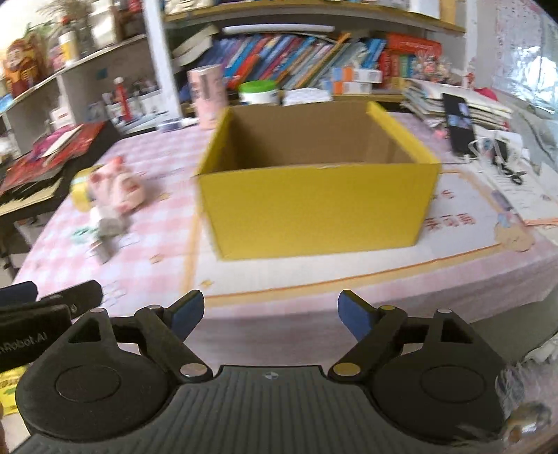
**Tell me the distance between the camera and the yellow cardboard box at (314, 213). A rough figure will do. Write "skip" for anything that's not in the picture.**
26 centimeters.

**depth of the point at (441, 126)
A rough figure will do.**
53 centimeters.

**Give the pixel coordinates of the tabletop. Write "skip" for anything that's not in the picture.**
(314, 279)

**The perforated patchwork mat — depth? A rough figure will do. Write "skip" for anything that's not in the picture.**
skip

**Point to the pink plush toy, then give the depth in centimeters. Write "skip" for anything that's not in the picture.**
(117, 188), 37 centimeters

